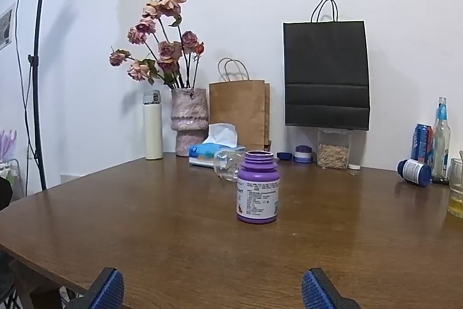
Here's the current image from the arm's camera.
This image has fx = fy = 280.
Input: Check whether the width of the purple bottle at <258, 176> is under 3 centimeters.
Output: no
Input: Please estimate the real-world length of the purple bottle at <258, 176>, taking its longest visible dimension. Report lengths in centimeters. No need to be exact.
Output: about 10 centimeters
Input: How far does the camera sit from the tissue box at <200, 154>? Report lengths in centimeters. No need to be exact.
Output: about 78 centimeters
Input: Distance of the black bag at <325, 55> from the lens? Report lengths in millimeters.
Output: about 669 millimeters
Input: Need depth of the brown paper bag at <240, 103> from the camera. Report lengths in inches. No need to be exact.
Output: about 35 inches
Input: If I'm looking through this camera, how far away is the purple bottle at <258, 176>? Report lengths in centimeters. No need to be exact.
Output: about 38 centimeters
